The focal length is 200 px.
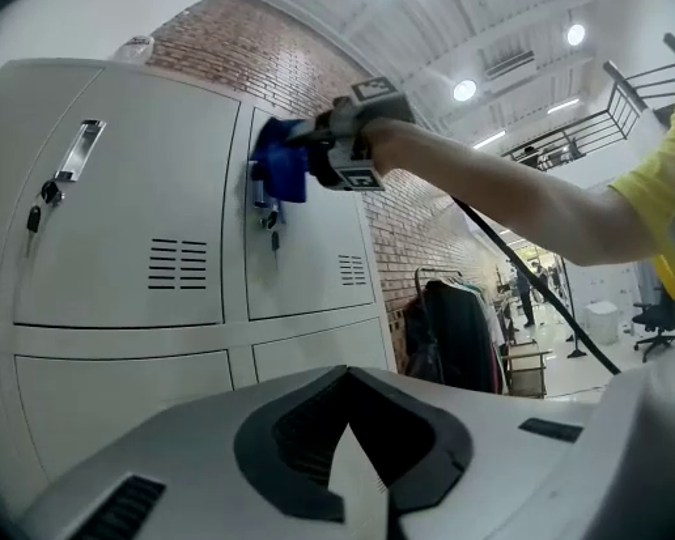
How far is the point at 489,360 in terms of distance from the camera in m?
0.862

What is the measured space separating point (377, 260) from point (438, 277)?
1.439 feet

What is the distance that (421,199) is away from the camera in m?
2.105

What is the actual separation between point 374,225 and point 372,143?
1.089m

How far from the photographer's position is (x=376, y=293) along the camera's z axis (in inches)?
16.72

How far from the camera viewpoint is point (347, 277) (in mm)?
379

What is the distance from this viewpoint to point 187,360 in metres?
0.181

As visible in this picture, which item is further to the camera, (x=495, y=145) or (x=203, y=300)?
(x=495, y=145)

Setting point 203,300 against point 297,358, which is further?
point 297,358

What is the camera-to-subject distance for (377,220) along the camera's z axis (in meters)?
1.310

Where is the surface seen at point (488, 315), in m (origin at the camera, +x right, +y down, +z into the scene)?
(0.899, 0.282, 0.982)

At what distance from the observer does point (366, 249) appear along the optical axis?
0.443 meters

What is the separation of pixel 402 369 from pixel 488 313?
0.629 meters

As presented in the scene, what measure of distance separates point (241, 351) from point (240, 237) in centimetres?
15.1

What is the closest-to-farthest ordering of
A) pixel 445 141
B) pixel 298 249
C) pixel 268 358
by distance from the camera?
pixel 445 141
pixel 268 358
pixel 298 249

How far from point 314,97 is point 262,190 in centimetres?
157.4

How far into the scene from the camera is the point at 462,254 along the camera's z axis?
2.787m

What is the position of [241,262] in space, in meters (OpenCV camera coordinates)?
(-0.130, -0.010, 0.254)

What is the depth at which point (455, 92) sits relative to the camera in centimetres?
335.9

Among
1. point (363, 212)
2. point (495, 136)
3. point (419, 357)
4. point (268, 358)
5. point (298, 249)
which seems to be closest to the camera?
point (268, 358)

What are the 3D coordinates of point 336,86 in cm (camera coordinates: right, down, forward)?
(-3.5, -189.0, 159.0)

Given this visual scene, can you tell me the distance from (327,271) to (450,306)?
0.975 metres

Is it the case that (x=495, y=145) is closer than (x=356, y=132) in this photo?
No
